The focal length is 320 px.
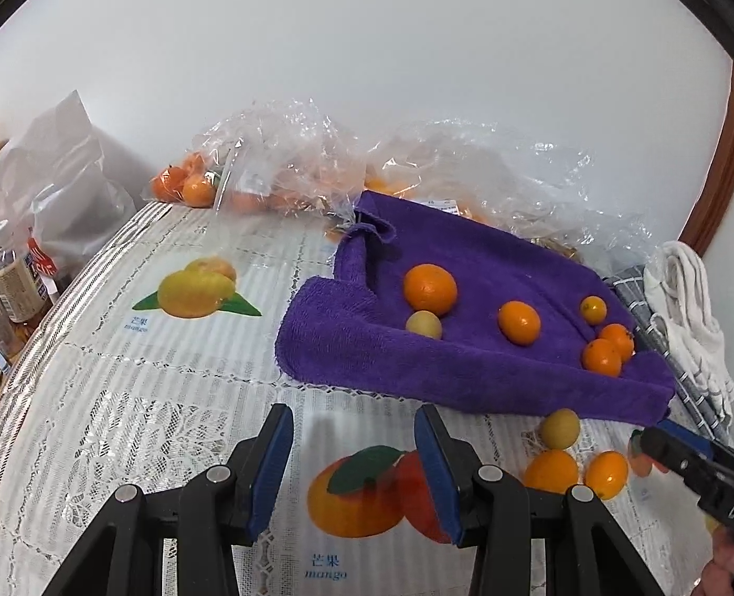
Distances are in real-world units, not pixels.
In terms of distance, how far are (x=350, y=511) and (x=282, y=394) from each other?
6.9 centimetres

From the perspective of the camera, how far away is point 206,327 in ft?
0.584

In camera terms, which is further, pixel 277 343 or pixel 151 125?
pixel 151 125

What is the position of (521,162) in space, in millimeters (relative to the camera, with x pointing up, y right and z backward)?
(179, 199, -360)

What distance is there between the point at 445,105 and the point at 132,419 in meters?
0.442

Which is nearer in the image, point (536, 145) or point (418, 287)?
point (418, 287)

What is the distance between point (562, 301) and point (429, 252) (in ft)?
0.534

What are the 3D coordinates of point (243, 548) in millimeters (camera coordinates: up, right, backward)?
(-98, -49, -92)

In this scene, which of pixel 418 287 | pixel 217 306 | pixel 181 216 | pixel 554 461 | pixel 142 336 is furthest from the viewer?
pixel 181 216

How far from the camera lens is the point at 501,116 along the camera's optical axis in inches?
14.20

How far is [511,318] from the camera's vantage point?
0.747 ft

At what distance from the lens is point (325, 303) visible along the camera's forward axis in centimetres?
16.2

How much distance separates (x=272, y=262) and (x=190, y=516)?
0.693ft

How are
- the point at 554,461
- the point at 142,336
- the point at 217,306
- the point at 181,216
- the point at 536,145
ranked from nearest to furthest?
the point at 554,461, the point at 142,336, the point at 217,306, the point at 181,216, the point at 536,145

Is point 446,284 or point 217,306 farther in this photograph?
point 446,284

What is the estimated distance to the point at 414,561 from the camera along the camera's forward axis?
4.09 inches

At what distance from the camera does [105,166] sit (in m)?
0.356

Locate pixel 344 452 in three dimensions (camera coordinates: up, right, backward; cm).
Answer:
(-7.3, -1.0, -14.1)

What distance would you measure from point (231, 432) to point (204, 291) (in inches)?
4.21

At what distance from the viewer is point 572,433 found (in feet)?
0.514

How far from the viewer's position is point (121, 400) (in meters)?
0.124

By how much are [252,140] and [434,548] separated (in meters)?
0.344

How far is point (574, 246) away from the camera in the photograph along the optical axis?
34.7cm
